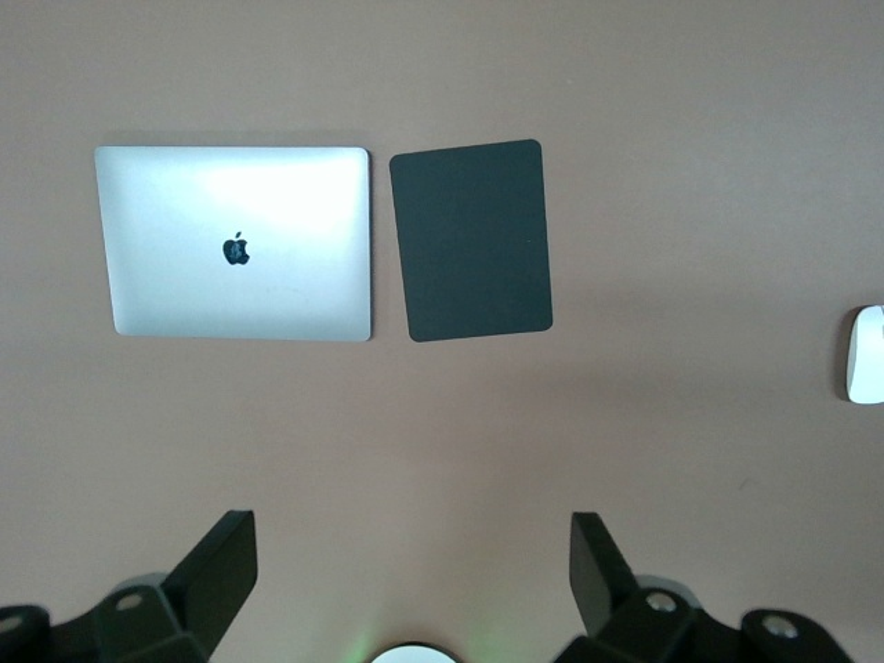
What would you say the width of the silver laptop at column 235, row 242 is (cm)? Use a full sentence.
For the silver laptop at column 235, row 242, the width is 21.0 centimeters.
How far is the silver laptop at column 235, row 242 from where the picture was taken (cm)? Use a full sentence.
The z-distance from the camera to the silver laptop at column 235, row 242 is 59.4 centimeters.
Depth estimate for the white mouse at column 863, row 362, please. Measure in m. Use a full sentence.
The white mouse at column 863, row 362 sits 0.587 meters from the camera.
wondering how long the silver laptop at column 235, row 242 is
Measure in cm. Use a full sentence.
The longest visible dimension of the silver laptop at column 235, row 242 is 30.2 centimeters.
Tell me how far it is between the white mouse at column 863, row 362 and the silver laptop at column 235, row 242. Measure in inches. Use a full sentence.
The distance from the white mouse at column 863, row 362 to the silver laptop at column 235, row 242 is 27.9 inches.
